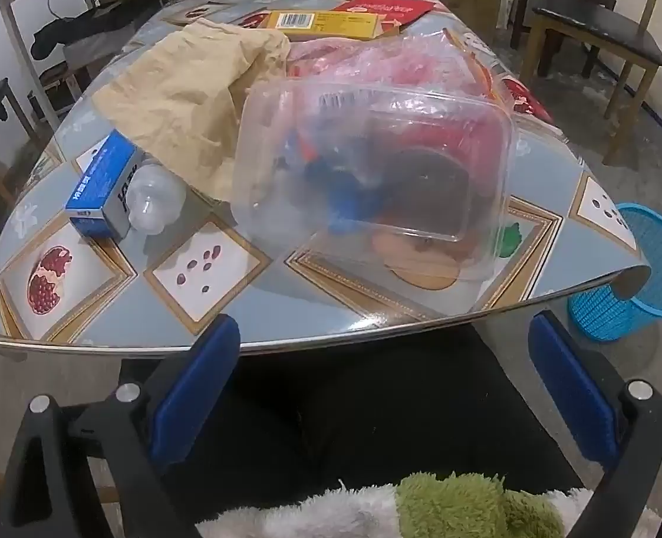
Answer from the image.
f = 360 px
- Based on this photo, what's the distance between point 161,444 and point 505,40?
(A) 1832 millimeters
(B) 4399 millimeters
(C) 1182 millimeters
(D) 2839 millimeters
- (A)
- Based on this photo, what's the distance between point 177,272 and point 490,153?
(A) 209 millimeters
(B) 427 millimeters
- (A)
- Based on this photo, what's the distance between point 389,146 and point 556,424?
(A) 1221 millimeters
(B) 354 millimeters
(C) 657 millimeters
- (C)
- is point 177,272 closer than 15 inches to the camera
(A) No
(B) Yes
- (B)
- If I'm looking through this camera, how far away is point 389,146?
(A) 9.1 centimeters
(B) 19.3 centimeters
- (B)
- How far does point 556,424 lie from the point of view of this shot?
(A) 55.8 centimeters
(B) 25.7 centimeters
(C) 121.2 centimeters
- (A)
